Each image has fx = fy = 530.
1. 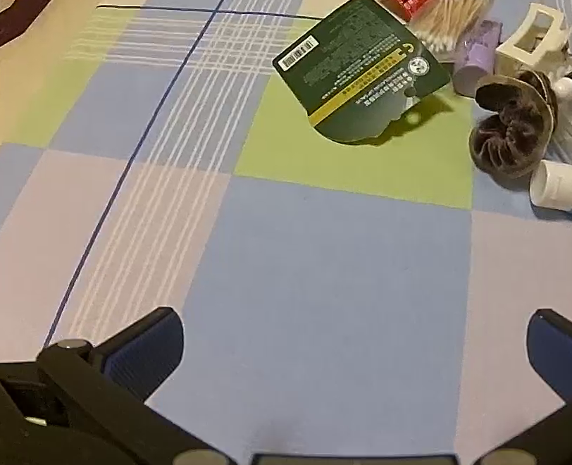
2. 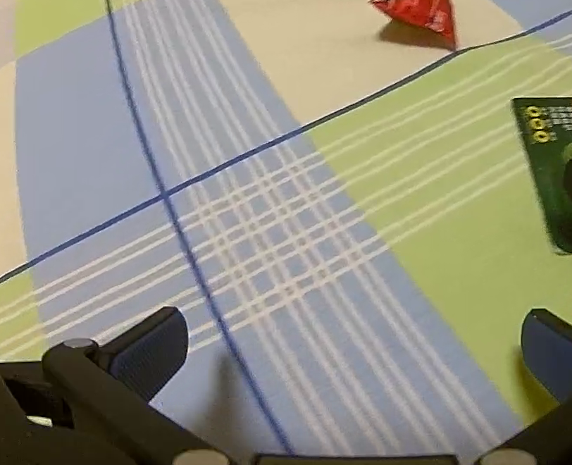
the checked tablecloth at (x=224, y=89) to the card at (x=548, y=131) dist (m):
0.163
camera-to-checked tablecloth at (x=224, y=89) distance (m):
0.265
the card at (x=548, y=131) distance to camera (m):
0.218
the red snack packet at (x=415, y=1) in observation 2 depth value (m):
0.247
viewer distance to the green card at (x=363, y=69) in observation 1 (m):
0.333
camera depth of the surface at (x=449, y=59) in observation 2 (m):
0.251
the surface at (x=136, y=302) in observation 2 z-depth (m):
0.210
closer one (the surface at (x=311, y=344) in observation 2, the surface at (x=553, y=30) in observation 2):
surface at (x=311, y=344) in observation 2
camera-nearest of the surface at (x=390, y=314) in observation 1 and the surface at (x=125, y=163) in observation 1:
surface at (x=390, y=314) in observation 1
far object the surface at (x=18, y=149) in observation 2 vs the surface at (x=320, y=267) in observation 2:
surface at (x=18, y=149) in observation 2
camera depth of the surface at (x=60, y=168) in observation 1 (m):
0.338
